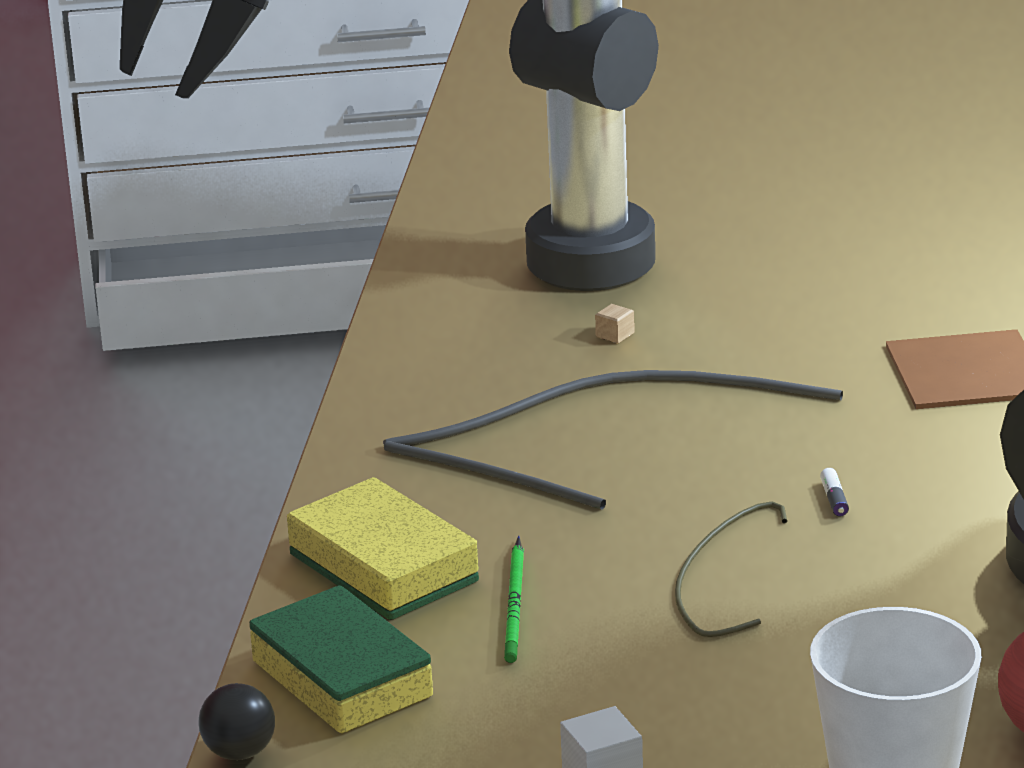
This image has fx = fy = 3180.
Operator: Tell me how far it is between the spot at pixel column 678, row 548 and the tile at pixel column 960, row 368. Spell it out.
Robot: one foot
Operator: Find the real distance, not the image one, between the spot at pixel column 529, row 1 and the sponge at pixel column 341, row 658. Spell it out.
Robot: two feet
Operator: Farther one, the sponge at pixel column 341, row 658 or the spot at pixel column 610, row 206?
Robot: the spot at pixel column 610, row 206
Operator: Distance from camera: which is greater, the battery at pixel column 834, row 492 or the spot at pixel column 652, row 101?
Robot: the spot at pixel column 652, row 101
